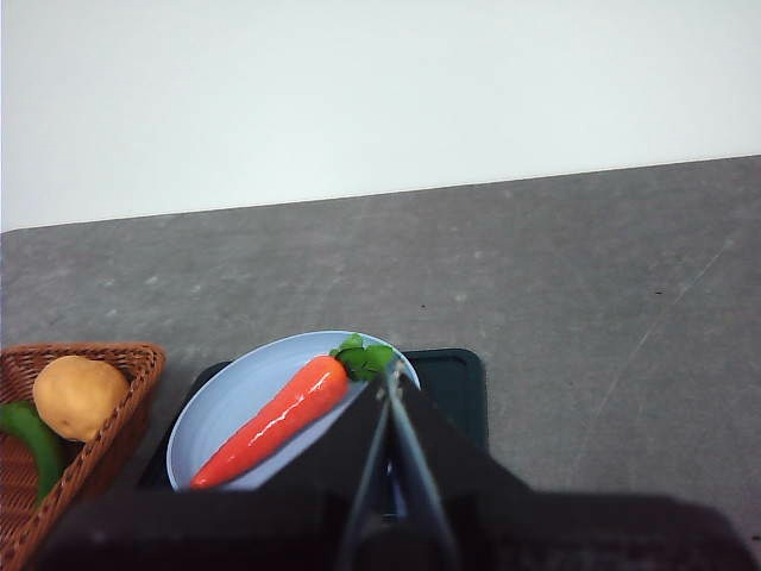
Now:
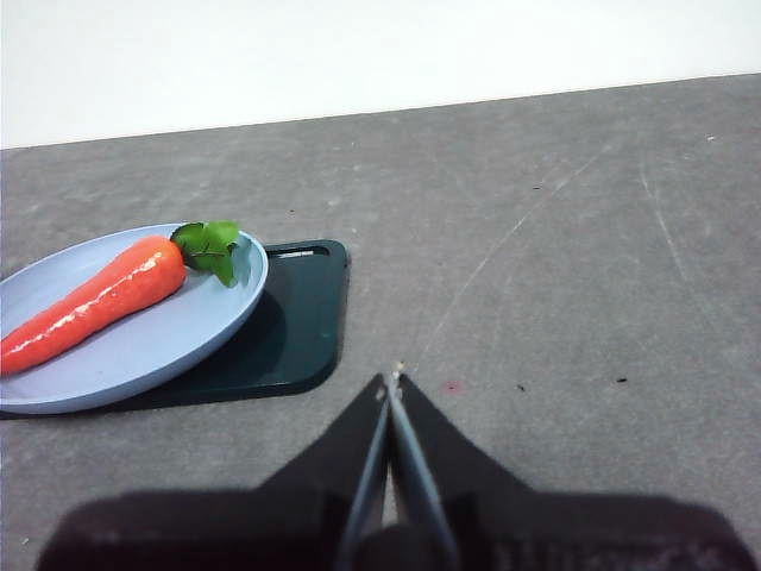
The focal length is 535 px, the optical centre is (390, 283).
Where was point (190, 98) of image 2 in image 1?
[318, 172]
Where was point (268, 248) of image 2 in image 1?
[410, 355]
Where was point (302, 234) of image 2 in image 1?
[436, 335]
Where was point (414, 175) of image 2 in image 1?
[534, 268]
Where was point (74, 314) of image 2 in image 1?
[267, 429]
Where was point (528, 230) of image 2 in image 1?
[655, 347]
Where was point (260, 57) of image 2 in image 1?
[383, 137]
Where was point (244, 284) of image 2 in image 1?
hidden
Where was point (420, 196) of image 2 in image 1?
[543, 296]
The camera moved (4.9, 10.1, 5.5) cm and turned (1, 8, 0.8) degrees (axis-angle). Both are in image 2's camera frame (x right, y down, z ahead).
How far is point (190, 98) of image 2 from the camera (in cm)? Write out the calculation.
Same point in image 1: (318, 172)
Lens distortion: small
With the camera's turn undone = (318, 172) rotated by (-1, -8, -0.8) degrees = (239, 180)
Shift in y = 180 - 98 = 82 px
Pixels from centre = 180 - 283 = -103 px
Depth = (focal length * move down - pixels from centre * move ahead) / shift = (535 * 10.1 - (-103) * 5.5) / 82 = (5403.5 - (-566.5)) / 82 = 5970 / 82 = 72.8 cm
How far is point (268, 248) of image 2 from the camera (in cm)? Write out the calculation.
Same point in image 1: (410, 355)
Lens distortion: small
With the camera's turn undone = (410, 355) rotated by (-1, -8, -0.8) degrees = (336, 365)
Shift in y = 365 - 248 = 117 px
Pixels from centre = 365 - 283 = 82 px
Depth = (focal length * move down - pixels from centre * move ahead) / shift = (535 * 10.1 - 82 * 5.5) / 117 = (5403.5 - 451) / 117 = 4952.5 / 117 = 42.3 cm
